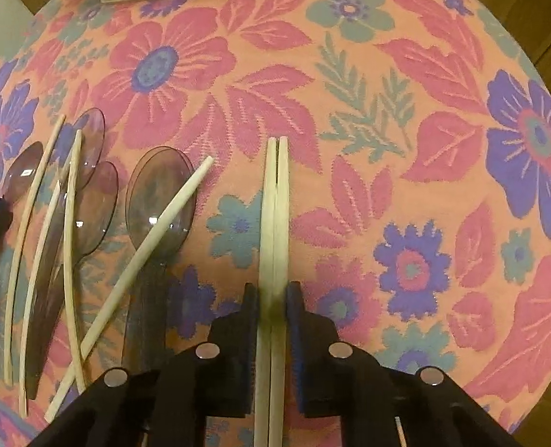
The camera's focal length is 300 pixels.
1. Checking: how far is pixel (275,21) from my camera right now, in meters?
0.160 m.
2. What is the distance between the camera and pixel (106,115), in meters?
0.156 m.
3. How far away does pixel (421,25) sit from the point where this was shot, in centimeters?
15.4 cm.
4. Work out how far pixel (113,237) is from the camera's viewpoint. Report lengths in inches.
5.5 in.
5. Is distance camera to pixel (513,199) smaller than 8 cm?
No.
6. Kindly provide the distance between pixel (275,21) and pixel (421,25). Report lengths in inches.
4.0 in.
